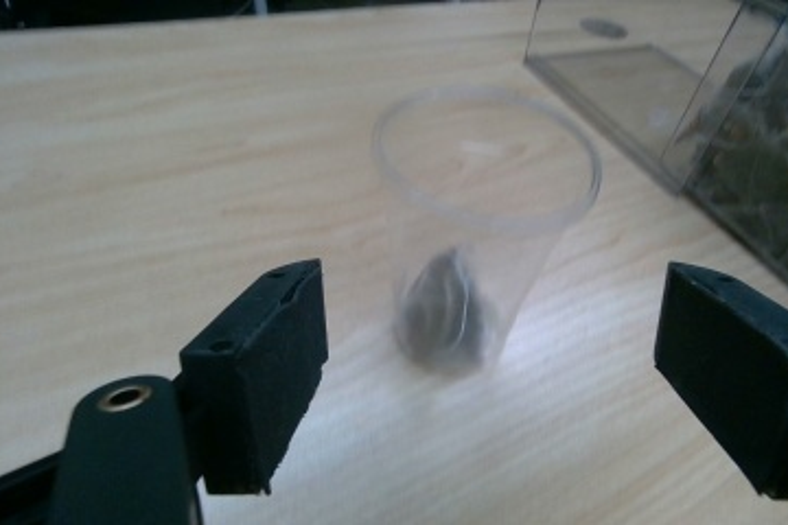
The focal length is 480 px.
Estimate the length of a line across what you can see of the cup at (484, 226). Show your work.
Real span ~ 5.8 cm
Edge pixels: (392, 237), (581, 215)
Span in pixels = sqrt((581 - 392)**2 + (237 - 215)**2) = 190 px
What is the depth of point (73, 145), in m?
0.26
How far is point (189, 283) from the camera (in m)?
0.21
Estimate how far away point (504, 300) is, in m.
0.16
